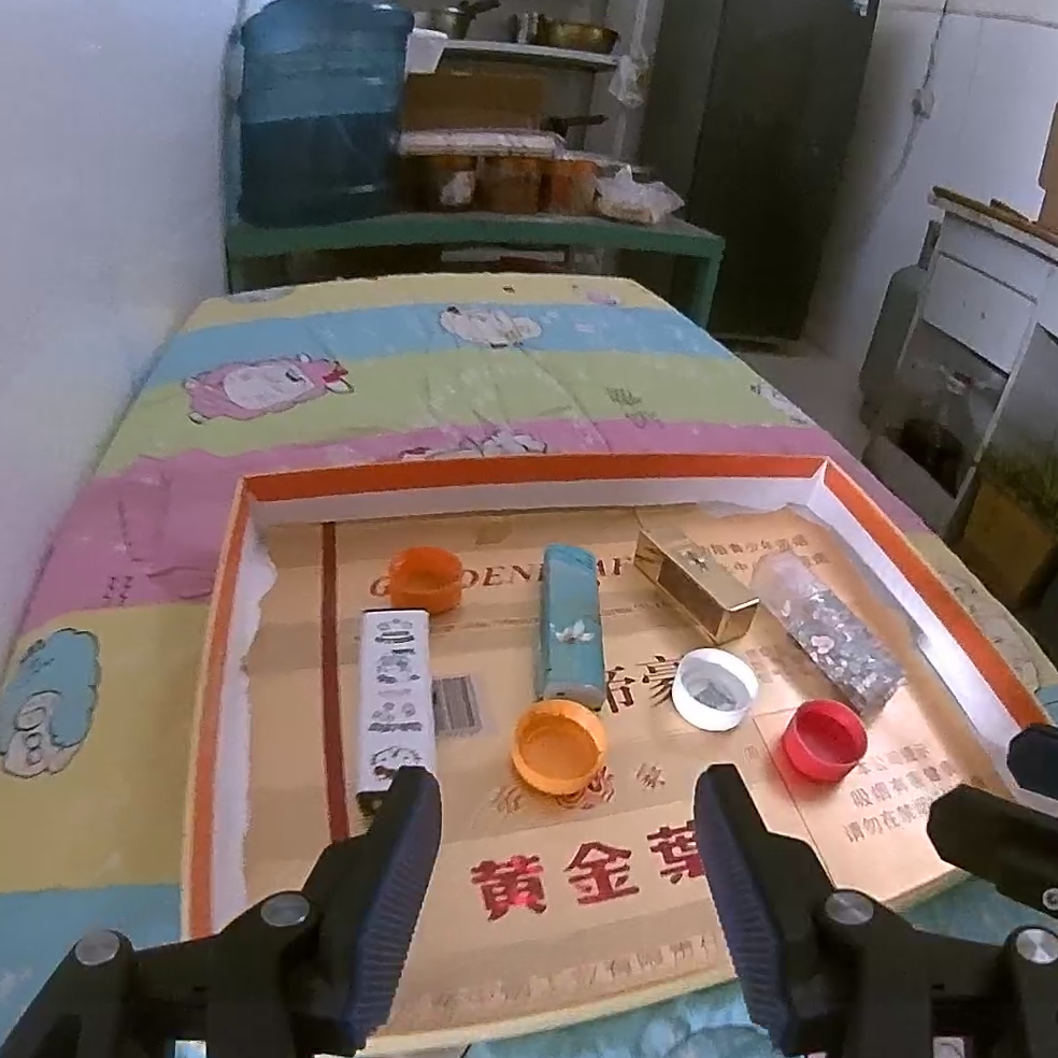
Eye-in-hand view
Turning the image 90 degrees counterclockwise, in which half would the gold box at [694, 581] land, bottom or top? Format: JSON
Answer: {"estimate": "top"}
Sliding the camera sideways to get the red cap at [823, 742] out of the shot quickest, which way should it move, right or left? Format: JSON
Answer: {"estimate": "left"}
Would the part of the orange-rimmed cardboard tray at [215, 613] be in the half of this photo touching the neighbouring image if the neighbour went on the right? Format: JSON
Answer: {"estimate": "no"}
